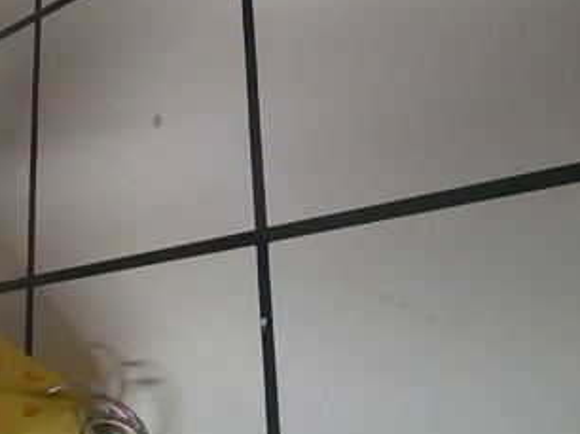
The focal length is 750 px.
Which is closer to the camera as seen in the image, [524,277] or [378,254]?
[524,277]

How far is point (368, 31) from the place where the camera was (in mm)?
186

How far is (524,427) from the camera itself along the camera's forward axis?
15.3 cm

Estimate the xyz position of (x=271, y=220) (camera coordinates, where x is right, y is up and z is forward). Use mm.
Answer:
(-5, -1, 196)

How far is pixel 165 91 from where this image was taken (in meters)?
0.227

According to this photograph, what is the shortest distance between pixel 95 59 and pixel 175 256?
0.263 feet

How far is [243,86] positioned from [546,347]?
10.5 cm

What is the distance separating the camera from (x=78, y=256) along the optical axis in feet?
0.789

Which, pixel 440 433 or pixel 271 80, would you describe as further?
pixel 271 80

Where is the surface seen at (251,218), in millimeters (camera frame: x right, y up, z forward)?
(-10, 0, 200)

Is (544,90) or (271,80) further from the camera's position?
(271,80)

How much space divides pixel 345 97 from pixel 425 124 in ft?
0.077

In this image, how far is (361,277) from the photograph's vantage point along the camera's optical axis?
179 mm

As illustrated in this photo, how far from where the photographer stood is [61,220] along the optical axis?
24.8 cm

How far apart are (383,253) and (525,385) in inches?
1.65

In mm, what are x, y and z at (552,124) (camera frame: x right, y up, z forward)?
(54, 19, 156)

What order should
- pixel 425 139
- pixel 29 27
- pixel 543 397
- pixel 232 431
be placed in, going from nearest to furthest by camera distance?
1. pixel 543 397
2. pixel 425 139
3. pixel 232 431
4. pixel 29 27

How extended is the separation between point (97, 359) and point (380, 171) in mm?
108

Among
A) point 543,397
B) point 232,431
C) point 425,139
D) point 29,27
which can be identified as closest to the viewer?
point 543,397

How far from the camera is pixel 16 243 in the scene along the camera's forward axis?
0.262 m

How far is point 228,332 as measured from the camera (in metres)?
0.200

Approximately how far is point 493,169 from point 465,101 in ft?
0.057

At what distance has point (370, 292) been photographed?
0.177 metres
